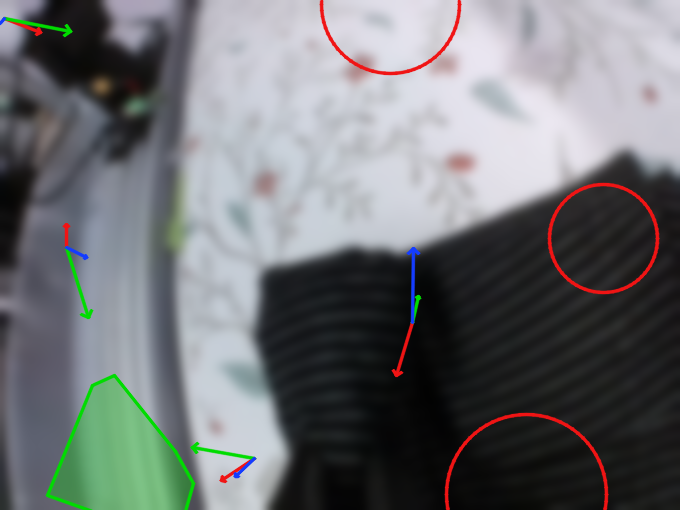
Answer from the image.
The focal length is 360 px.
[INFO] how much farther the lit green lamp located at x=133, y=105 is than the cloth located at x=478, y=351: 19.2 cm.
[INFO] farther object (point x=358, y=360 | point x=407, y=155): Point x=407, y=155.
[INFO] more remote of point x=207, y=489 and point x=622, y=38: Point x=207, y=489.
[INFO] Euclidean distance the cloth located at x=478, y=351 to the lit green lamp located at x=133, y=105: 34.9 cm.
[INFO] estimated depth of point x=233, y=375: 15.2 cm.
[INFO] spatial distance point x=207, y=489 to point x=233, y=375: 6.2 cm.
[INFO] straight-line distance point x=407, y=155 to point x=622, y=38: 11.3 cm.
